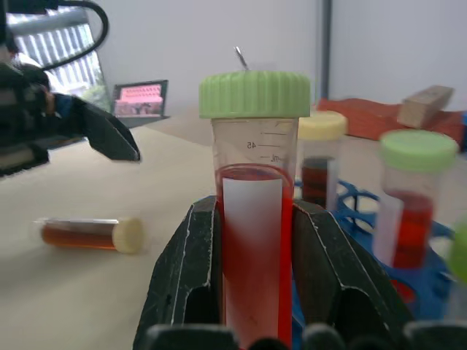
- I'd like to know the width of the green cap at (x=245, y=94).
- ~0.011 m
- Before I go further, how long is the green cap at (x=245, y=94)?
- ~0.030 m
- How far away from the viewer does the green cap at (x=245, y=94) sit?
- ~0.071 m
